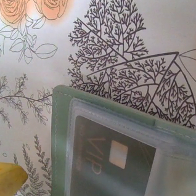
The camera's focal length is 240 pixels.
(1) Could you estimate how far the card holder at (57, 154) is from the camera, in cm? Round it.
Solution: Its depth is about 14 cm.
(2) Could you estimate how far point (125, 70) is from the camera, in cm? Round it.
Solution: Its depth is about 11 cm.
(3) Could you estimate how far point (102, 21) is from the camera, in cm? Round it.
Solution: Its depth is about 11 cm.
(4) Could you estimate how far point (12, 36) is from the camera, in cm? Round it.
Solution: Its depth is about 17 cm.
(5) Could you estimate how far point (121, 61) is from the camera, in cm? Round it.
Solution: Its depth is about 11 cm.
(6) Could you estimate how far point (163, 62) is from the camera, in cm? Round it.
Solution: Its depth is about 9 cm.
